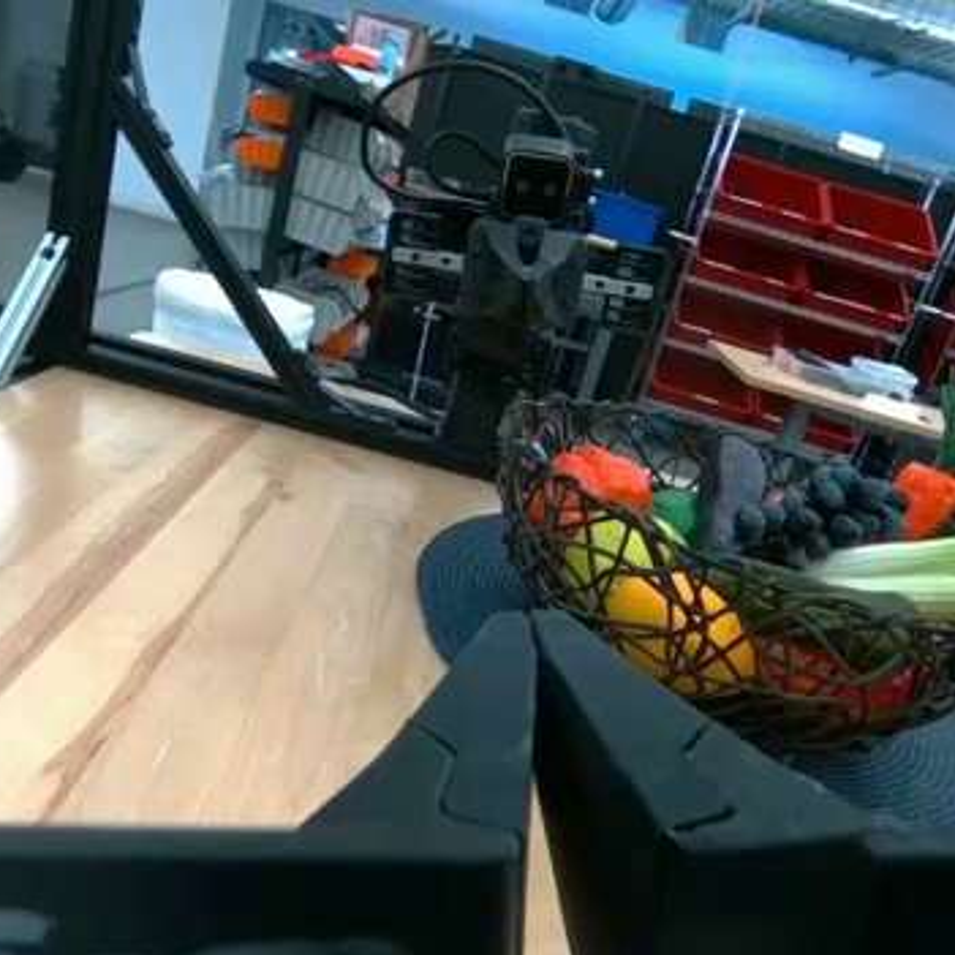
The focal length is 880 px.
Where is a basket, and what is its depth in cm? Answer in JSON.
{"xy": [806, 662], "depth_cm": 38.8}
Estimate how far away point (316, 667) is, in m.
0.423
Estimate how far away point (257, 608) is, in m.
0.460
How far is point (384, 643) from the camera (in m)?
0.461
